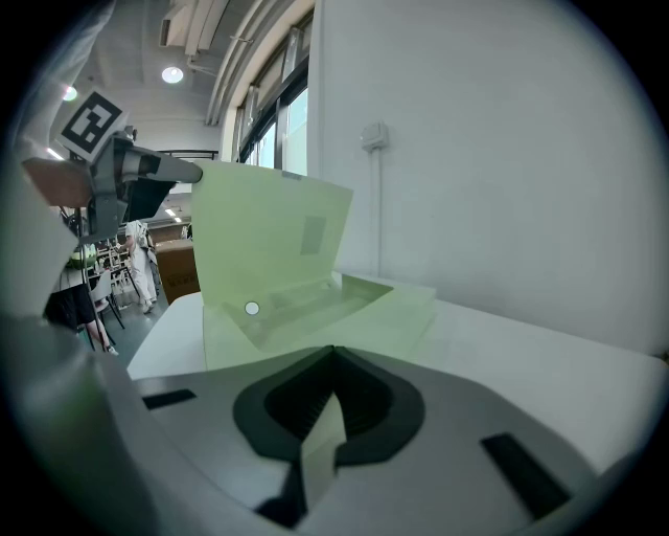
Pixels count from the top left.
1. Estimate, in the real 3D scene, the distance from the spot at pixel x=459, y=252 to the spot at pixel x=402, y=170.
approx. 28.9 cm
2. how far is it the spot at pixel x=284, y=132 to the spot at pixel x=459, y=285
approx. 203.7 cm
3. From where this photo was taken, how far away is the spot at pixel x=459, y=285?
approx. 35.7 cm
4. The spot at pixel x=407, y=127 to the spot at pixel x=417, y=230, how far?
approx. 32.9 cm
